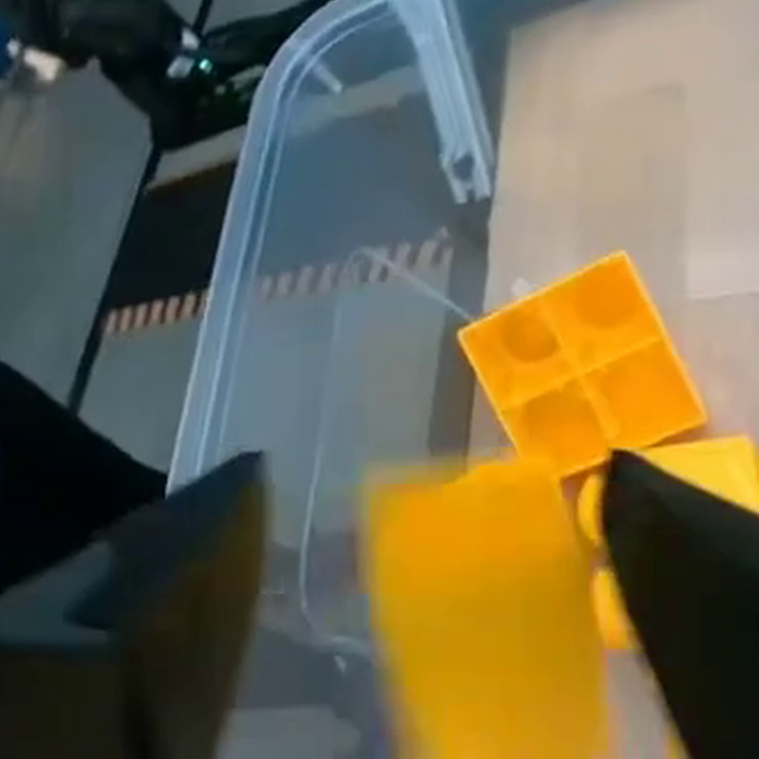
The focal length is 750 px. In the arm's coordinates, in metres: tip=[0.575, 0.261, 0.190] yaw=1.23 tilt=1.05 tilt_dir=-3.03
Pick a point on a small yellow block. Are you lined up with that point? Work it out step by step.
Small yellow block: at (569, 349)
Spot straight below the gripper: (747, 643)
Offset right in the image ~ -0.025 m
Offset up in the image ~ 0.093 m
Image right, in the arm's axes = (cos(yaw), sin(yaw)) = (cos(1.23), sin(1.23)) = (0.334, 0.942)
Image up, in the arm's axes = (-sin(yaw), cos(yaw)) = (-0.942, 0.334)
Move = offset right * image right + offset up * image up = -0.025 * (0.334, 0.942) + 0.093 * (-0.942, 0.334) = (-0.096, 0.008) m
Target = tip + move = (0.575, 0.261) + (-0.096, 0.008) = (0.479, 0.269) m
Distance to move = sqrt((-0.096)**2 + 0.008**2) = 0.096 m
Lined up (within 0.02 m)? 0.096 >= 0.02, so no
